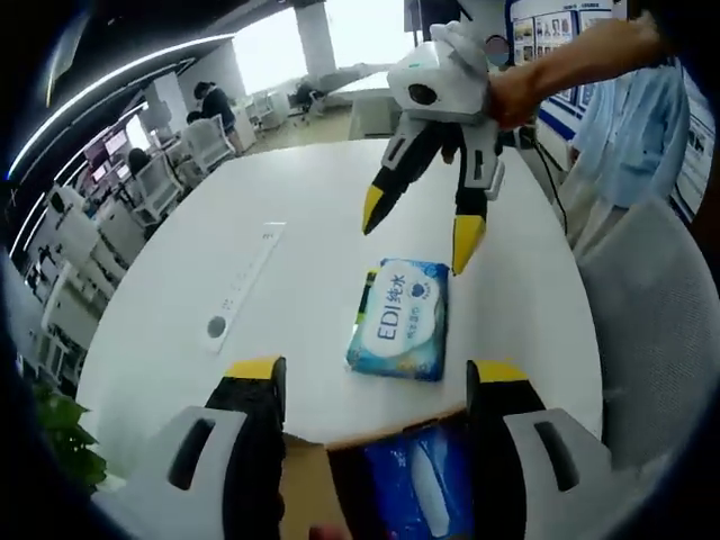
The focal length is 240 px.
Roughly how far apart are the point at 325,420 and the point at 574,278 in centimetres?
43.6

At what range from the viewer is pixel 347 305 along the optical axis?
332mm

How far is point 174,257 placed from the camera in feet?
1.553

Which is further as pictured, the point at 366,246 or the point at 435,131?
the point at 366,246

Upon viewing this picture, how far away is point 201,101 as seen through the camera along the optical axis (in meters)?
2.030

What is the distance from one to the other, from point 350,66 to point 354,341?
4.811m

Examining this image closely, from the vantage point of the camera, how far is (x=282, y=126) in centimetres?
390.0

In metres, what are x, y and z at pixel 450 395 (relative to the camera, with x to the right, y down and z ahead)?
(0.092, 0.155, 0.231)

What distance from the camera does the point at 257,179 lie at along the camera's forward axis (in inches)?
26.05

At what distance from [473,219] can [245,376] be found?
0.567 ft

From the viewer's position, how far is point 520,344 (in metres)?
0.254

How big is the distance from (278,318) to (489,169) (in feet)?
1.068

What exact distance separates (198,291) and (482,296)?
506 mm

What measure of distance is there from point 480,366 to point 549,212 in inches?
19.33

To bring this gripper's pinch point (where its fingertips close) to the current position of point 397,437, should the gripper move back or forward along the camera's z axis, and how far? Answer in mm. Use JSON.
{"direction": "forward", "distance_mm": 43}

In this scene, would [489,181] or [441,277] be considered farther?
[441,277]

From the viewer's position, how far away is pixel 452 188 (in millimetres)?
488

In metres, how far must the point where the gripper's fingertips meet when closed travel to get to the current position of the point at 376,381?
0.161

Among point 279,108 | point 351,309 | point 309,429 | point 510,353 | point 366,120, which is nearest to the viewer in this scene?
point 309,429

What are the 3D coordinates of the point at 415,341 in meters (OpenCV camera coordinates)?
(0.044, 0.079, 0.221)

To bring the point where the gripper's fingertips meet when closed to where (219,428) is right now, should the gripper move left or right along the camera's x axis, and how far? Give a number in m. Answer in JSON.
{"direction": "left", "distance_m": 0.041}

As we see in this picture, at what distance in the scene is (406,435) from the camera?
0.167 meters

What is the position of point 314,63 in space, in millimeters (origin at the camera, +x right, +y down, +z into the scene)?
(-1104, -3875, 3403)

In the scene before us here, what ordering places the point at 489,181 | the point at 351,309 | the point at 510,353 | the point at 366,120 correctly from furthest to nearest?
1. the point at 366,120
2. the point at 351,309
3. the point at 510,353
4. the point at 489,181

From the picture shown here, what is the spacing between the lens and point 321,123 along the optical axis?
357.1cm

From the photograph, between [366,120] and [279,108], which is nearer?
[366,120]

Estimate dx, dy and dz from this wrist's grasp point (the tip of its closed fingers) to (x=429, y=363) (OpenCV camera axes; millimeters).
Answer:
(60, 51, 91)
